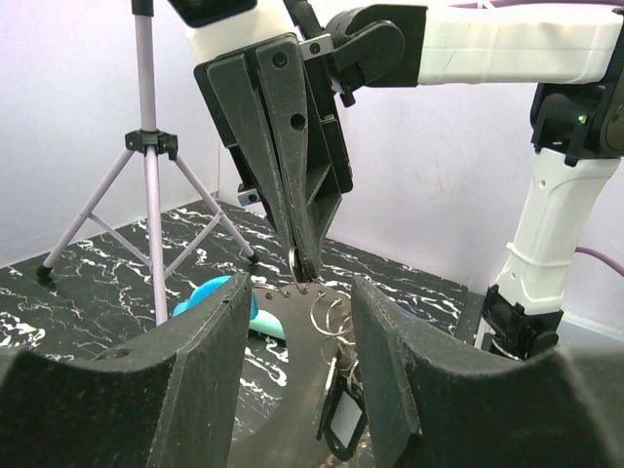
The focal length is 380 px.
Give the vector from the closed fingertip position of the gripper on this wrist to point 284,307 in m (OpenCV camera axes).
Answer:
(-0.008, 0.017, 0.042)

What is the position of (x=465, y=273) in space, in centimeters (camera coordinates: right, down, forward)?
(34.4, 7.8, 81.5)

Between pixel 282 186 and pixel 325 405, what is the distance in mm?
112

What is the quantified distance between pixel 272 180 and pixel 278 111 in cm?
3.7

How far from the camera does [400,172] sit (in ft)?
2.67

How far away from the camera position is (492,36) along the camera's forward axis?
0.998 feet

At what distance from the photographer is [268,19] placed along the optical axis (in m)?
0.20

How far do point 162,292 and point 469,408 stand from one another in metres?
0.47

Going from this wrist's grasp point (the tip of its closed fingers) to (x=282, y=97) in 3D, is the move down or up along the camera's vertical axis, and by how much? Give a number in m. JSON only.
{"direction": "up", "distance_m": 0.091}

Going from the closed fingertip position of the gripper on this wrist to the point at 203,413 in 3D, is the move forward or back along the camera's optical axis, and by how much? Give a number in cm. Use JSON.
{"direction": "back", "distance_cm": 6.6}

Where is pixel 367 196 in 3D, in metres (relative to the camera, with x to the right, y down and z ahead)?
(0.142, -0.092, 0.870)

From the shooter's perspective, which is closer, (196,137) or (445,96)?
(445,96)

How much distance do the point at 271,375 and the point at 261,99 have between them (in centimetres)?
39.8

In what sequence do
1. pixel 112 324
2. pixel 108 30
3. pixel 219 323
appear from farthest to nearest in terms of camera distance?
pixel 108 30 > pixel 112 324 > pixel 219 323

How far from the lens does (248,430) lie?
0.43 meters

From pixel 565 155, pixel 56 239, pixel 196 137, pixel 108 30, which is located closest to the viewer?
pixel 565 155

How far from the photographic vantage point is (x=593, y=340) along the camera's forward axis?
26.60 inches

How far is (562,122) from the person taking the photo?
0.38 meters

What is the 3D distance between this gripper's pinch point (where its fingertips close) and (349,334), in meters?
0.05

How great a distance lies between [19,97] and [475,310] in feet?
2.88

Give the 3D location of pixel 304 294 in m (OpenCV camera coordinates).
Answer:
(0.000, 0.029, 0.189)

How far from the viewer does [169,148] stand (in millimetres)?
515

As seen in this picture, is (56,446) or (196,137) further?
(196,137)

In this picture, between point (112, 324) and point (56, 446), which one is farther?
point (112, 324)

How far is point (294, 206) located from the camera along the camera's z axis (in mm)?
195

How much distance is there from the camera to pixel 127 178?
827 millimetres

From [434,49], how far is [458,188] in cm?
52.0
